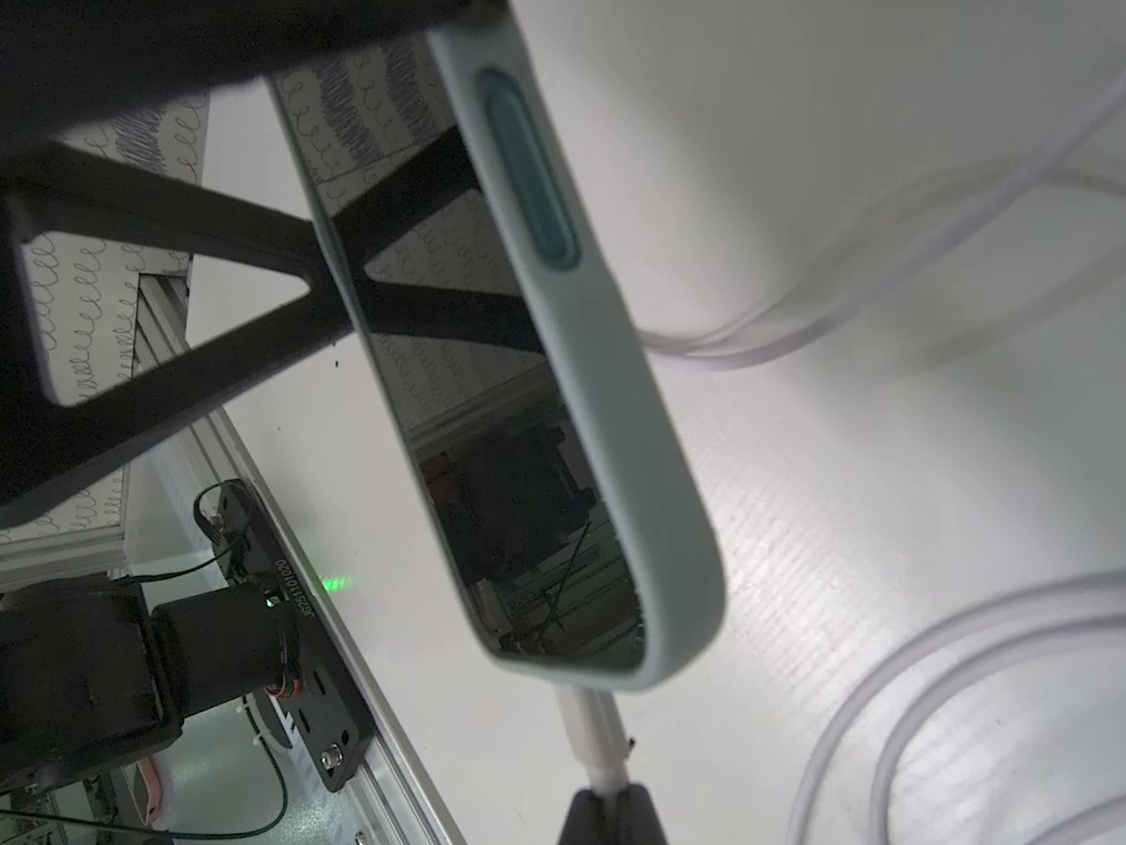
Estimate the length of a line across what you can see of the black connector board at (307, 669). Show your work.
Actual size ~ 19.8 cm
Endpoints: (227, 482), (353, 774)
Apparent size = sqrt((353 - 227)**2 + (774 - 482)**2) = 318 px
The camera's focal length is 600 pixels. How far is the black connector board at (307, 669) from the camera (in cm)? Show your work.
Depth = focal length * actual size / apparent size = 600 * 19.8 / 318 = 37.4 cm
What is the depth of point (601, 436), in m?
0.063
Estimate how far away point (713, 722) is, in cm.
19.5
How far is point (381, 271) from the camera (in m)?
0.119
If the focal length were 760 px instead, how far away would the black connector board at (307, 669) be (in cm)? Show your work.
Depth = focal length * actual size / apparent size = 760 * 19.8 / 318 = 47.3 cm
